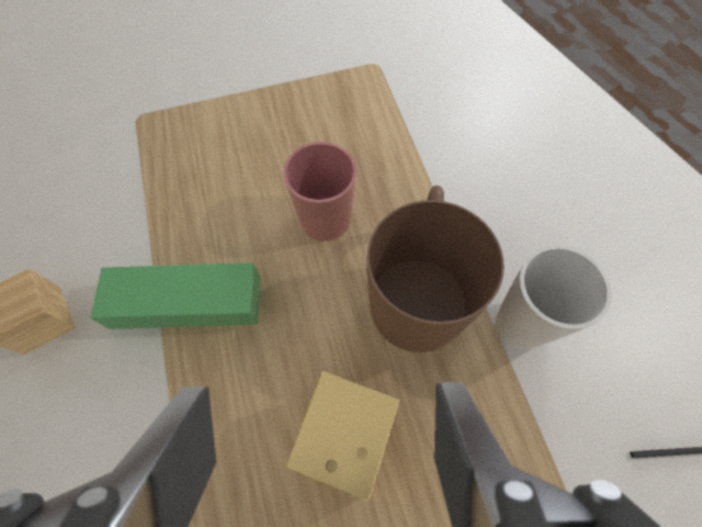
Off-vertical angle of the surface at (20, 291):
90°
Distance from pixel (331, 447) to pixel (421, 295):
15.1 centimetres
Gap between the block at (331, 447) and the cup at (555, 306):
10.0 centimetres
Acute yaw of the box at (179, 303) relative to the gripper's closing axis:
1°
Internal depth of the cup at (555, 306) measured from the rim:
8.1 centimetres
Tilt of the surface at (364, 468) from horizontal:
0°
